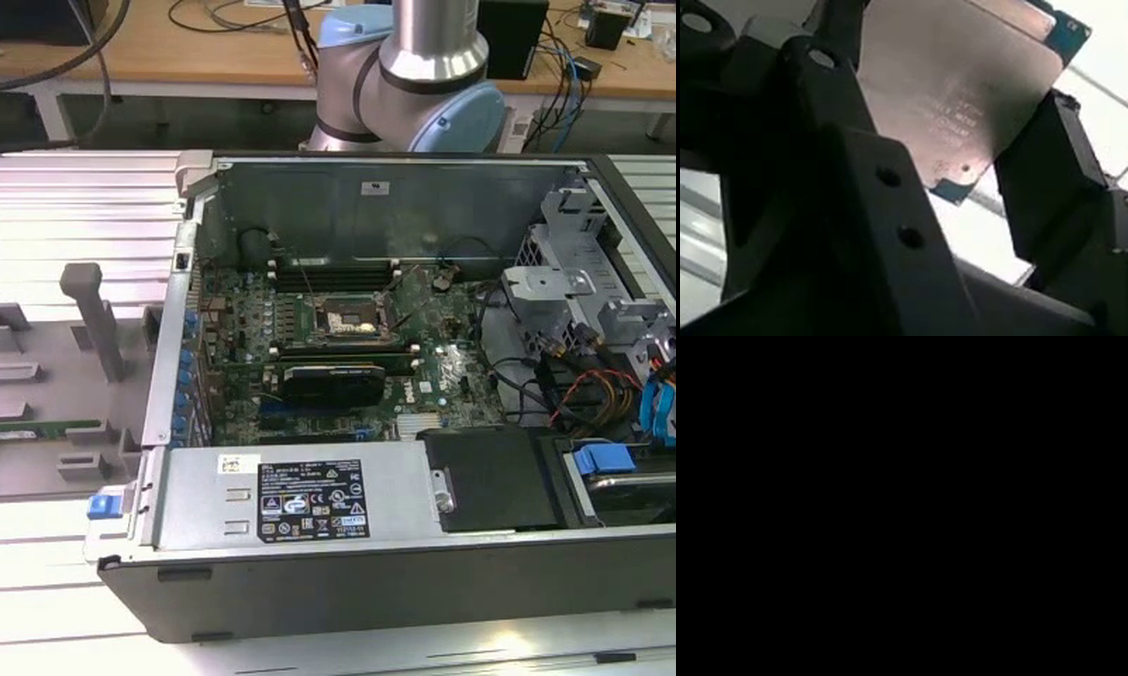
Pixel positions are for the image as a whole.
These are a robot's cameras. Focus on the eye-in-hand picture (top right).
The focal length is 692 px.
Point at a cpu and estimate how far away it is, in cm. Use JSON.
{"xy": [958, 74], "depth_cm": 14.2}
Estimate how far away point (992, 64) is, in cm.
14.1
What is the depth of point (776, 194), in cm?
9.6
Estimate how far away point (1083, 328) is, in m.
0.09
